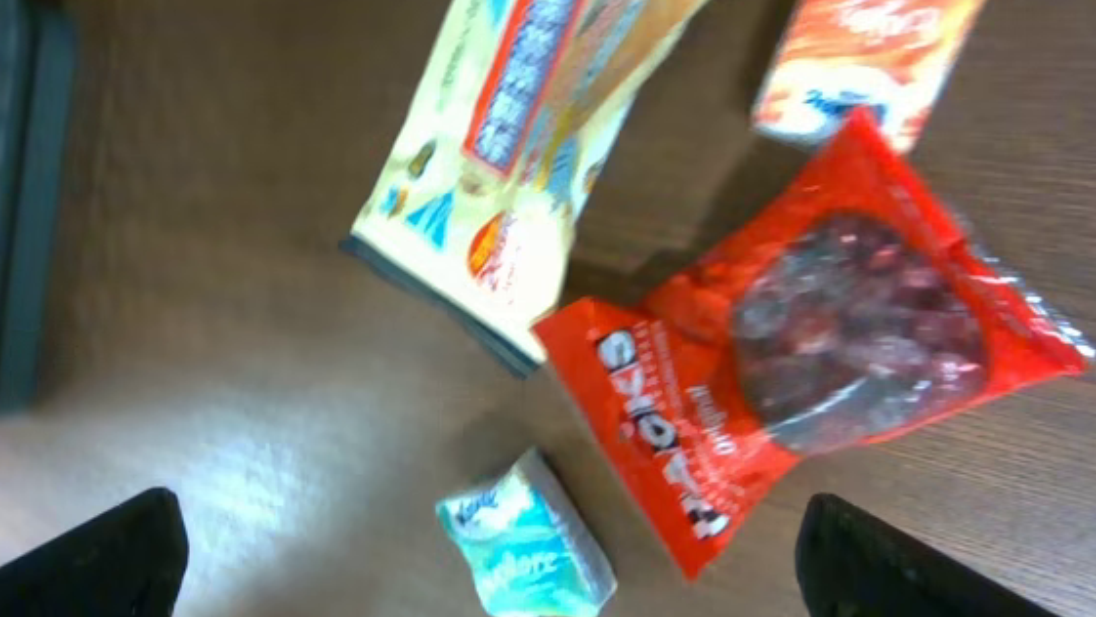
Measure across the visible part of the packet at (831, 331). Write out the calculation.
Physical size ≈ 14.4 cm
Endpoints: (620, 471), (970, 240)
Size in pixels = sqrt((970 - 620)^2 + (471 - 240)^2) = 419 px
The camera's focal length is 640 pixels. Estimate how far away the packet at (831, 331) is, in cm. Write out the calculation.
Depth = focal length * physical size / size in pixels = 640 * 14.4 / 419 = 22.0 cm
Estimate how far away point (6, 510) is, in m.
0.51
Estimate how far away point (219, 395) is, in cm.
40.4
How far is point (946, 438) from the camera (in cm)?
23.3
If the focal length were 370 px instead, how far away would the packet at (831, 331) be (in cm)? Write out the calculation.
Depth = focal length * physical size / size in pixels = 370 * 14.4 / 419 = 12.7 cm
